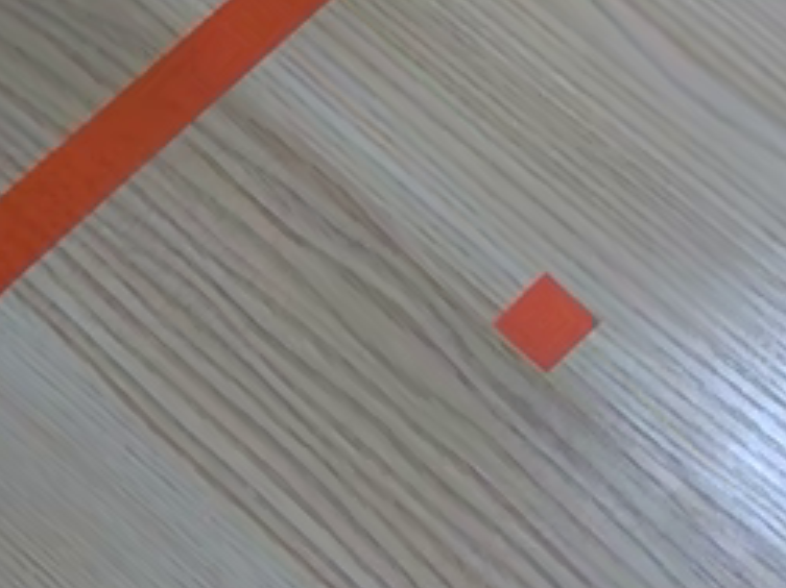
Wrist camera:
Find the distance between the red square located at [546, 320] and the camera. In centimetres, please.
31.6 centimetres
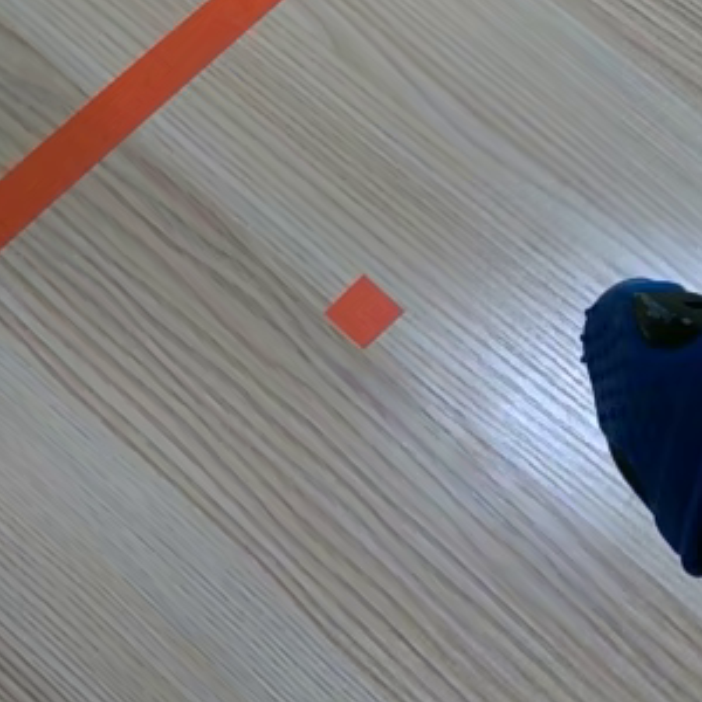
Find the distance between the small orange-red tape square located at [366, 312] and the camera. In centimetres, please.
31.5 centimetres
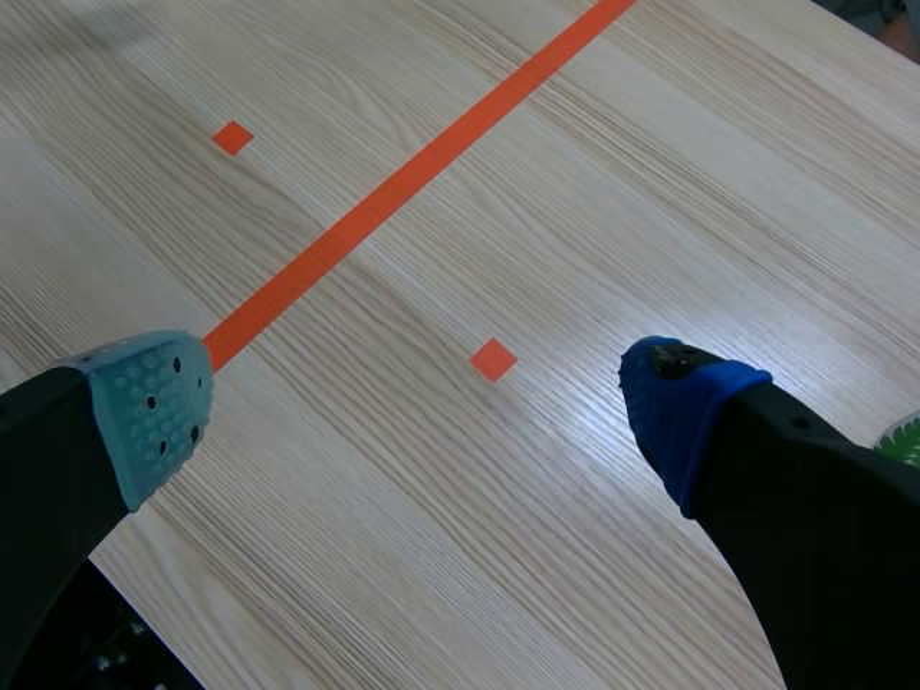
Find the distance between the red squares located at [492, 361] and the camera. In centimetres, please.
31.5 centimetres
